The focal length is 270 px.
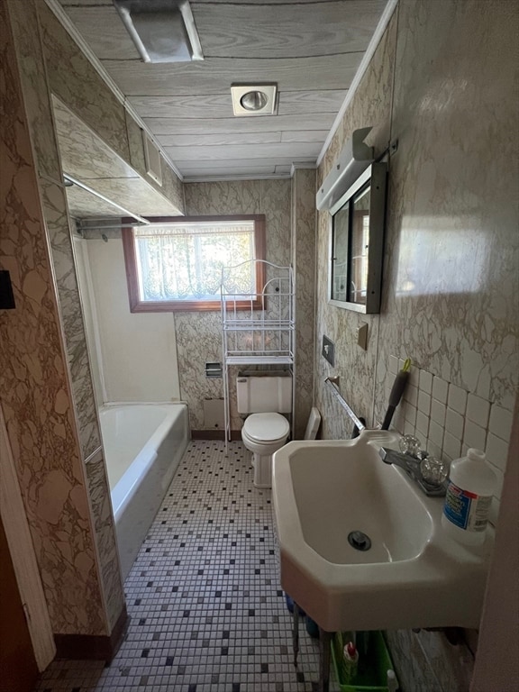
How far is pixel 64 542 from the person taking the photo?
1045mm

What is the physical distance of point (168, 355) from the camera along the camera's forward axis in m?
2.68

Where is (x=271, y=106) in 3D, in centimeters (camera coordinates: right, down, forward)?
(6, -119, 137)

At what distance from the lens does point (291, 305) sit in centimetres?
249

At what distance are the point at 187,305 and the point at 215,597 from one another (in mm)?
2080

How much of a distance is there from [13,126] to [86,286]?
1965 millimetres

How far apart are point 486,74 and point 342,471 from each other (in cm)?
108

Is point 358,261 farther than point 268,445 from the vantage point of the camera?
No

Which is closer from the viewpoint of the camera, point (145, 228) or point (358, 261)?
point (358, 261)

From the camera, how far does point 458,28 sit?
0.62 meters

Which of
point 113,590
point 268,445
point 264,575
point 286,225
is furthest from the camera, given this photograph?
point 286,225

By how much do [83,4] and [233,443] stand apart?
2.81 meters

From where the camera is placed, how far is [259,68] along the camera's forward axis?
1.15 metres

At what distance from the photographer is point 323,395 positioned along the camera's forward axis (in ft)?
6.81

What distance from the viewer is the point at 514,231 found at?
1.63 ft

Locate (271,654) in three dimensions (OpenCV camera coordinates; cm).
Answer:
(5, 132, 117)

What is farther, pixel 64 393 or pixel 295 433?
pixel 295 433

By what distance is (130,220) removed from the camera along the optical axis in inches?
97.1

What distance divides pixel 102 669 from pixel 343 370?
1690 mm

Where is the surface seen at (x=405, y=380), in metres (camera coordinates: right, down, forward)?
(0.46, 0.11, 0.87)

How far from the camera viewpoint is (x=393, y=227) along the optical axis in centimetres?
96

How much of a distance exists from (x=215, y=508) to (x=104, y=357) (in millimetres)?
1775

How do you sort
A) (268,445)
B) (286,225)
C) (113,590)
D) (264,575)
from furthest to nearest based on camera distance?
(286,225) → (268,445) → (264,575) → (113,590)
